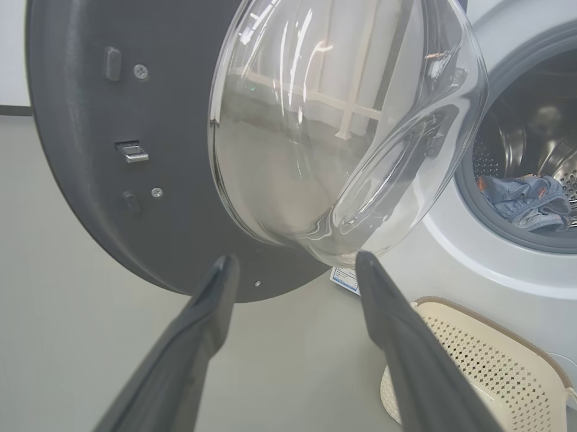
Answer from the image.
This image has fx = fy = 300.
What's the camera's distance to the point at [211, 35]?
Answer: 17.2 centimeters
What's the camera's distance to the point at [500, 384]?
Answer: 53.8 centimeters
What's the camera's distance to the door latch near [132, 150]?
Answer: 17.8 centimeters
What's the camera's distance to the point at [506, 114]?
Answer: 64.8 centimeters
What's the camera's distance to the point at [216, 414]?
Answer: 47.3 centimeters
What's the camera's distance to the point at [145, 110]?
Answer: 17.2 centimeters
